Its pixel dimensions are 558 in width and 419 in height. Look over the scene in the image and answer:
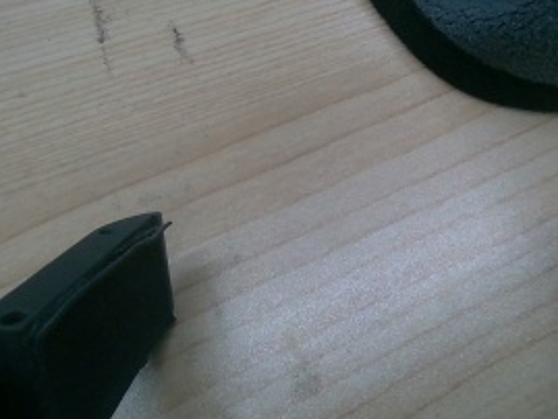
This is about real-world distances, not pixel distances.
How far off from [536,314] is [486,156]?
1.59 inches

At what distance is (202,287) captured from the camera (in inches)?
4.09

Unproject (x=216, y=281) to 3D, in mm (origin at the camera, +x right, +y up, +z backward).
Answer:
(-14, -16, -104)

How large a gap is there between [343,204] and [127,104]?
0.07 m

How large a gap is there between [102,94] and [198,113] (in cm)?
2.8

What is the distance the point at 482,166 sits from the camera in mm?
108

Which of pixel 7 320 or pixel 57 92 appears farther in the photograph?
pixel 57 92

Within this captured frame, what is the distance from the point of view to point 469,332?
0.09 meters

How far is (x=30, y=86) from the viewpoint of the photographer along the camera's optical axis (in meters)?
0.14

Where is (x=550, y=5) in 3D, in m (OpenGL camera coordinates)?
(0.069, 0.052, -0.105)

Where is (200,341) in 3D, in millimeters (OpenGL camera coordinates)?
(-16, -28, -99)

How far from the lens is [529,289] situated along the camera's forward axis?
0.307 ft

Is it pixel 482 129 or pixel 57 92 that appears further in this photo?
pixel 57 92

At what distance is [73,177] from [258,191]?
1.87 inches

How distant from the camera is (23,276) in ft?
0.36

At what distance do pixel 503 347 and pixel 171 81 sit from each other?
10.9 centimetres

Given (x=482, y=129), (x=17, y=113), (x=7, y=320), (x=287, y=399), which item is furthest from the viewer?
(x=17, y=113)

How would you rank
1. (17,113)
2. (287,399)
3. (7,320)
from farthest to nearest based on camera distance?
(17,113) > (287,399) > (7,320)

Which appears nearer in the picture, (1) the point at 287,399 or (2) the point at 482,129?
(1) the point at 287,399

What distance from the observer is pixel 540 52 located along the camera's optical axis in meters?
0.11

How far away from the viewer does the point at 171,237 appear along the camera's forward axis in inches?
4.35

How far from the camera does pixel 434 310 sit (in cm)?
9.5

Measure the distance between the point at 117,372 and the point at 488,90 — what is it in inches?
4.32
